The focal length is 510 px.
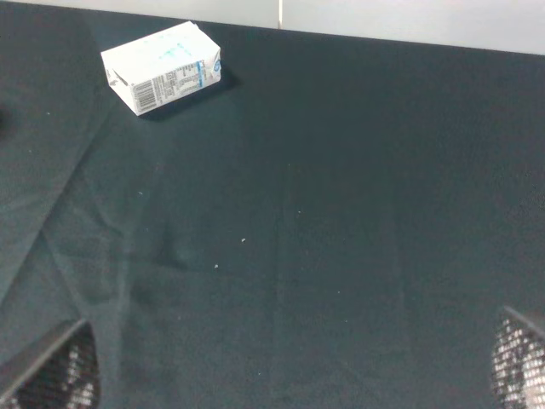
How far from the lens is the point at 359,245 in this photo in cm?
40.4

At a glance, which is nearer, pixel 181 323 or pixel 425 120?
pixel 181 323

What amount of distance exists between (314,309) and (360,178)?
0.14 m

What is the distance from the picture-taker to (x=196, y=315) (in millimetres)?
363

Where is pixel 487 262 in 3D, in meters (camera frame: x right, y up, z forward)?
(0.166, -0.042, 0.395)

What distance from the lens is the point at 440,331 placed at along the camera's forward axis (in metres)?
0.36

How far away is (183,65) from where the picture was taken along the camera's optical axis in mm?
489

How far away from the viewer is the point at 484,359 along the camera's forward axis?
1.133 ft

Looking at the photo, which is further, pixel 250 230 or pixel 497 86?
pixel 497 86

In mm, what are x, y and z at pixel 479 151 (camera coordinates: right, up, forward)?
(193, 52, 476)

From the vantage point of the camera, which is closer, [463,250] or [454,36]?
[463,250]

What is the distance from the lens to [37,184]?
44.2 centimetres

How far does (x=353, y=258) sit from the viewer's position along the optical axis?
1.300ft

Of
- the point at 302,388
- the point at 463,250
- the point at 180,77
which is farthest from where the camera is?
the point at 180,77

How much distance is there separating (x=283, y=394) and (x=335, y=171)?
205 mm

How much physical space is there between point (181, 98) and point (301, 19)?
0.19 meters

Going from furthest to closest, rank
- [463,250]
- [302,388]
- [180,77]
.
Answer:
[180,77] > [463,250] > [302,388]

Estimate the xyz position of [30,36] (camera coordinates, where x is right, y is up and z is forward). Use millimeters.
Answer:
(-273, 196, 591)

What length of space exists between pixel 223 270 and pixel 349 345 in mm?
107

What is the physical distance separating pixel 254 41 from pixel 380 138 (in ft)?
0.67

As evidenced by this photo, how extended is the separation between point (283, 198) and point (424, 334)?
0.16 m

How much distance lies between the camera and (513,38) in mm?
578

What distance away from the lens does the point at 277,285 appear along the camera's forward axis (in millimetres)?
380
